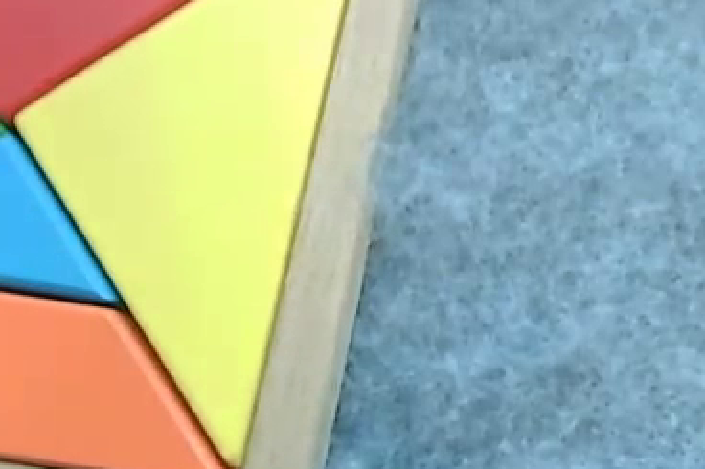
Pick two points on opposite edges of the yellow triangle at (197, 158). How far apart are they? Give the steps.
Real span ≈ 4.7 cm
Opposite edges: (18, 118), (304, 183)
Apparent span = √((304 − 18)² + (183 − 118)²) = 293 px
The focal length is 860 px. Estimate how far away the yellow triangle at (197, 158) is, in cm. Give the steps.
Distance from the camera = focal length × real span / apparent span = 860 × 4.7 / 293 = 13.8 cm
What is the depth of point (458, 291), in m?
0.14
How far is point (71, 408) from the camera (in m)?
0.13
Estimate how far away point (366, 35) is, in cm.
13.8
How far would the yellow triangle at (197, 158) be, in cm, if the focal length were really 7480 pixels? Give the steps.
Distance from the camera = focal length × real span / apparent span = 7480 × 4.7 / 293 = 120.0 cm
